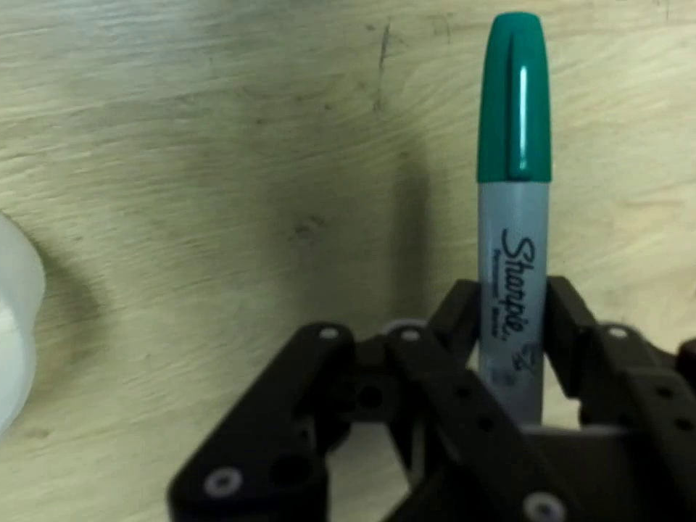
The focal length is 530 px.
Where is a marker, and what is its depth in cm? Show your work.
Location: (512, 176)
Endpoints: (478, 218), (547, 218)
Apparent span = 547 - 478 = 69 px
True span ≈ 1.9 cm
Depth = focal length × true span / apparent span = 530 × 1.9 / 69 = 14.6 cm
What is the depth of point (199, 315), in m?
0.299
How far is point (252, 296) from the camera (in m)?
0.304
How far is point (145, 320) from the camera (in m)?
0.290
